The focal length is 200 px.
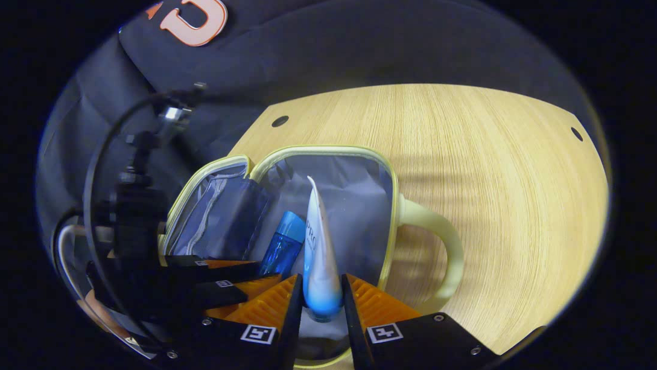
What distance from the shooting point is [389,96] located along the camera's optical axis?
39.3 cm

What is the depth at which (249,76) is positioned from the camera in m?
0.445

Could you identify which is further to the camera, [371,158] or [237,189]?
[237,189]

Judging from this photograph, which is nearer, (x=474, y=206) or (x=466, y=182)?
(x=474, y=206)

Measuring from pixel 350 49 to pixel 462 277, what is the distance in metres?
0.497

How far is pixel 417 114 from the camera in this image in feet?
1.078

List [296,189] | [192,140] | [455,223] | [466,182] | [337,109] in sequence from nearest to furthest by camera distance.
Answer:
[455,223] < [466,182] < [296,189] < [337,109] < [192,140]

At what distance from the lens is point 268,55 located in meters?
0.365

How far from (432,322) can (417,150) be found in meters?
0.277

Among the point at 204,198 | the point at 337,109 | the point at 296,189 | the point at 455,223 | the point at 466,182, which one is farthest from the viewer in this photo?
the point at 337,109

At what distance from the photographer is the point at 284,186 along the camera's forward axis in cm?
29.9

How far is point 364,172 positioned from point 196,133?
2.406 feet

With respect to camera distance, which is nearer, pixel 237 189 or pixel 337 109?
pixel 237 189

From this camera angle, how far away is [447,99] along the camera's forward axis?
327 millimetres

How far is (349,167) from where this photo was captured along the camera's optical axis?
0.809 ft

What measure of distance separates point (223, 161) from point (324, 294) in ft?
1.102

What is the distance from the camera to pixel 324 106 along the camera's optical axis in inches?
17.82

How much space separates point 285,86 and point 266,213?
0.424 m

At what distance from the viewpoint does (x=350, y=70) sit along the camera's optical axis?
0.391 m

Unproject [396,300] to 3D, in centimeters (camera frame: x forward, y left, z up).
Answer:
(9.3, -4.3, -7.9)

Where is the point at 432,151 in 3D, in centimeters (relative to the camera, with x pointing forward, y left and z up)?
(27.0, -16.3, 6.0)

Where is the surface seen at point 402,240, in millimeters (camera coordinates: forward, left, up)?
(208, -87, -73)

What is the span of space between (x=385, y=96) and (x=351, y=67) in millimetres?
115
